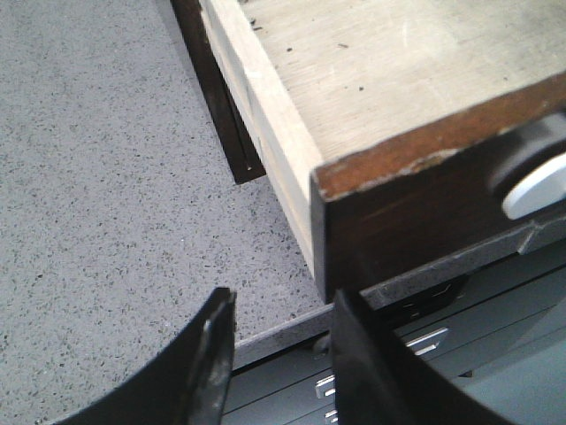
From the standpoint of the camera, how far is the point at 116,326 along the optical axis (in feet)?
0.911

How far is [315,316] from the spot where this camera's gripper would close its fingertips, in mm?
160

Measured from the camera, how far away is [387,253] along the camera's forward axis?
12.9 centimetres

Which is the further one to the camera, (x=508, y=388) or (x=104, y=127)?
(x=508, y=388)

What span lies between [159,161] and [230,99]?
4.53 inches

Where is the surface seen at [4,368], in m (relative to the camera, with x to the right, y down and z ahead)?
(-0.172, 0.107, 0.271)

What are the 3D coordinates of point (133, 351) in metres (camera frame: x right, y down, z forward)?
(-0.092, 0.096, 0.268)

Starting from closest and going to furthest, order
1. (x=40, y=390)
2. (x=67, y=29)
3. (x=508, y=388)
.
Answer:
(x=40, y=390), (x=67, y=29), (x=508, y=388)

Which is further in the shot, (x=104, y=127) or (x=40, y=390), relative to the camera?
(x=104, y=127)

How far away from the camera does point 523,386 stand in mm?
926

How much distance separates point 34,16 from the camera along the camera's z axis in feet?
1.605

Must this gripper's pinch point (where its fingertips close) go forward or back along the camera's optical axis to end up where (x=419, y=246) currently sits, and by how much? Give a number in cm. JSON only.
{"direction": "forward", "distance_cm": 1.8}

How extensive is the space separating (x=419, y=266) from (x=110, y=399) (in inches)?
4.44

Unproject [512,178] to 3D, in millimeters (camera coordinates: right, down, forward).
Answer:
(59, -4, 112)

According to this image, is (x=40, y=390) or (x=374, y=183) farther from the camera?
(x=40, y=390)

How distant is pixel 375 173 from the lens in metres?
0.092

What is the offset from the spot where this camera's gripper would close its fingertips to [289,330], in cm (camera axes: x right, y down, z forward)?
(0.4, 5.0, 15.2)

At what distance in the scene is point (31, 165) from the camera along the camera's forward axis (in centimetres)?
36.4

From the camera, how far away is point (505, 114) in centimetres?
9.3

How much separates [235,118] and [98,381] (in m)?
0.177

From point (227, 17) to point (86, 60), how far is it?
1.128 feet

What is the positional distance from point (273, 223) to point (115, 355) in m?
0.129

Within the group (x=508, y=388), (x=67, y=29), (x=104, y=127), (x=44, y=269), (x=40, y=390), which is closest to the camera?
(x=40, y=390)

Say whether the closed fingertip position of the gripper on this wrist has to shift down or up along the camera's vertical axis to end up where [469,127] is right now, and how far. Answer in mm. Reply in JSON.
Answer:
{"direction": "up", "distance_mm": 47}

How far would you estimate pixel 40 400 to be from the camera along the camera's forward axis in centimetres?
25.8

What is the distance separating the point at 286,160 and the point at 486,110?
1.86 inches

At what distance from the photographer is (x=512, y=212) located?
0.119 m
